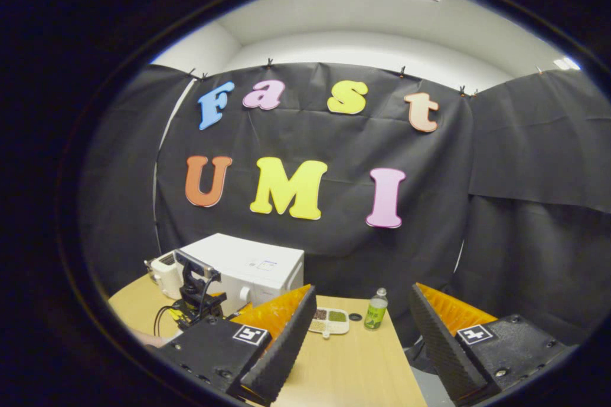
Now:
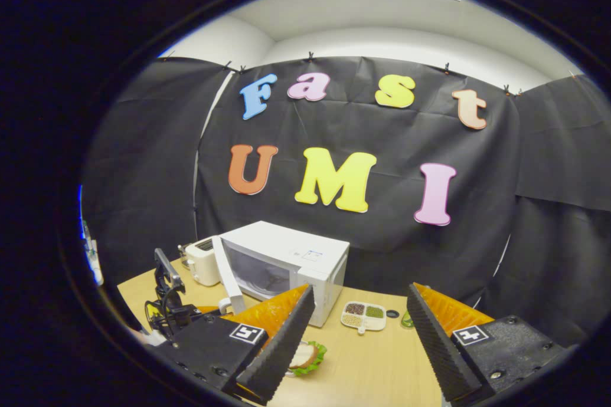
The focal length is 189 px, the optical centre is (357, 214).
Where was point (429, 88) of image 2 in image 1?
[382, 92]
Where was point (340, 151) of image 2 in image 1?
[292, 159]
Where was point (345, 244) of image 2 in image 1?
[299, 252]
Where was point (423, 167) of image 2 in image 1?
[373, 172]
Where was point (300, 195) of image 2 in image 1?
[255, 205]
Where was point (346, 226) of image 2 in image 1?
[300, 234]
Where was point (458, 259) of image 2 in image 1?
[415, 259]
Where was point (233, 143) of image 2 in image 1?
[189, 155]
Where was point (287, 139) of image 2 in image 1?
[241, 149]
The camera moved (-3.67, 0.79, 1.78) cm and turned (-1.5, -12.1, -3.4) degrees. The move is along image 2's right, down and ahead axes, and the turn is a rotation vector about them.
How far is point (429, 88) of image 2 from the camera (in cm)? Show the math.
Match in image 1: (382, 92)
Lens distortion: too large to triangulate
Depth ≈ 71.1 cm
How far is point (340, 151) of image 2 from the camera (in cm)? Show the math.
Match in image 1: (292, 159)
Lens distortion: too large to triangulate
Depth ≈ 84.9 cm
